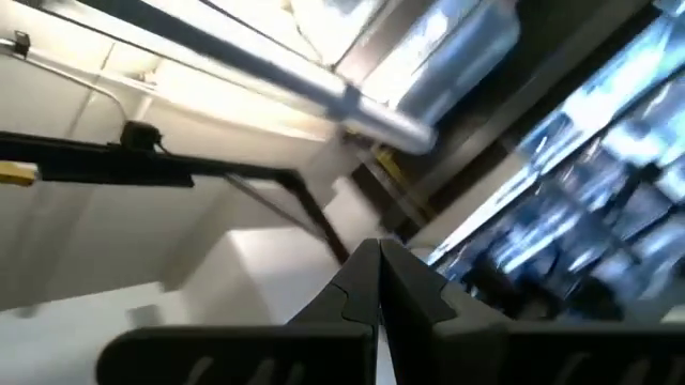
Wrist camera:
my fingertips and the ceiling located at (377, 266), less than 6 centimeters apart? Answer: Yes
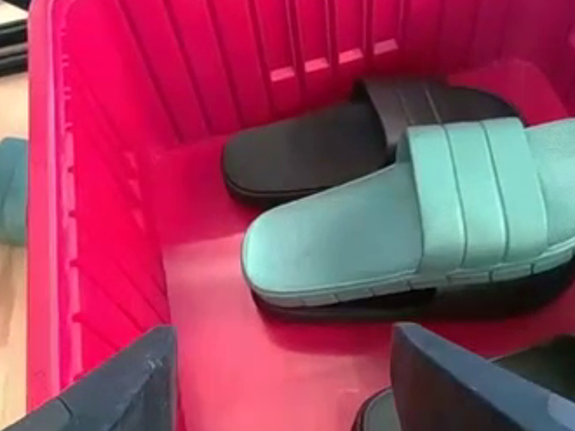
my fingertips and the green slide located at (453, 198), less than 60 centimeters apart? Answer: Yes
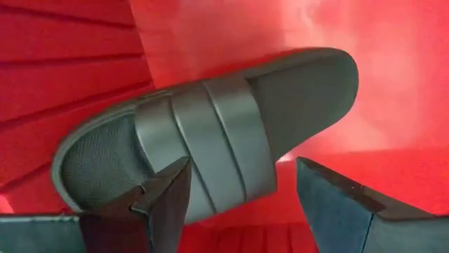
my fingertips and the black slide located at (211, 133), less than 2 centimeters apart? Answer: No
